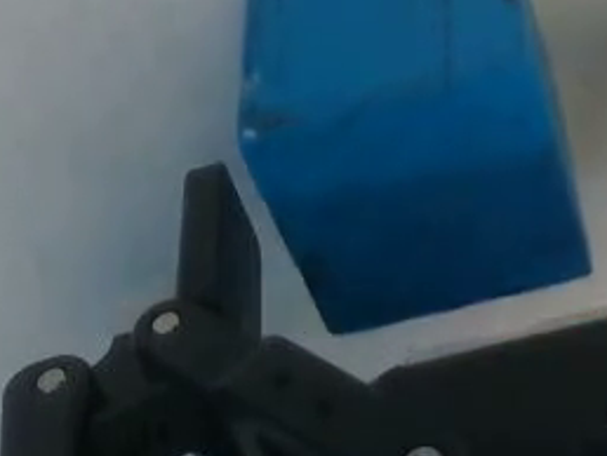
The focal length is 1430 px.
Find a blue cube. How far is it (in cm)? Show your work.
Location: (405, 153)
Edges: (251, 167), (552, 84)
Span in the image = √((552 - 251)² + (167 - 84)²) = 312 px
Actual span ≈ 4.9 cm
Distance = focal length × actual span / span in the image = 1430 × 4.9 / 312 = 22.5 cm
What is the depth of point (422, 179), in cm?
23.2
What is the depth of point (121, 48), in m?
0.276
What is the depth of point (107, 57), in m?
0.278
